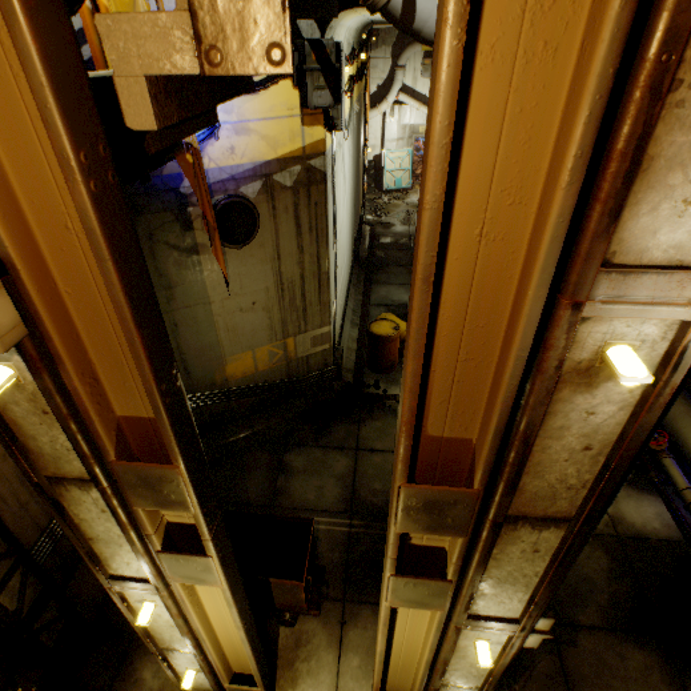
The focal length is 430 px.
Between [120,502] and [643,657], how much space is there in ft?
23.3

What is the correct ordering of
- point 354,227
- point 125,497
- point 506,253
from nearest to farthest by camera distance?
point 506,253, point 125,497, point 354,227

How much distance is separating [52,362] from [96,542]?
1895mm

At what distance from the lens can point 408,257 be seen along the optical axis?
16648mm

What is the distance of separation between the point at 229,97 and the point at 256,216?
11.9 feet

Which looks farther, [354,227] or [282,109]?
[354,227]

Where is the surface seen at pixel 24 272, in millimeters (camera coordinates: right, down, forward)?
(-1406, -318, 1825)

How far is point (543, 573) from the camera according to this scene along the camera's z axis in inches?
116

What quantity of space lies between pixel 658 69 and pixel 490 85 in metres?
0.45

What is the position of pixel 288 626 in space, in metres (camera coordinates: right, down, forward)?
(-0.84, 4.10, 6.05)

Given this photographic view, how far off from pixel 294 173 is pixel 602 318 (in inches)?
239

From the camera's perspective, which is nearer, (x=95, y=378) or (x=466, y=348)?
(x=466, y=348)

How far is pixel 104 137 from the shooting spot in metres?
1.68

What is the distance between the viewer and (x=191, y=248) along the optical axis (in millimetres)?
6641

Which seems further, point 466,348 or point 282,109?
point 282,109

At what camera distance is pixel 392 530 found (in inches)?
106

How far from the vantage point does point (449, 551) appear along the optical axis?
2956 millimetres

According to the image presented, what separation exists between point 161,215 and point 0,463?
3.85 meters

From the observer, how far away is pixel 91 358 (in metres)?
2.27

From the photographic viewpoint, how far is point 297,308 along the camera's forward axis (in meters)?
8.25

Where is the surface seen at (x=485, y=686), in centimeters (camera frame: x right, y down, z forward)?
(137, 335, 413)

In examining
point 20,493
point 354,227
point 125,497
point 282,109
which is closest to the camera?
point 125,497

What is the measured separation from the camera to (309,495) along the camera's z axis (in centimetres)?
788
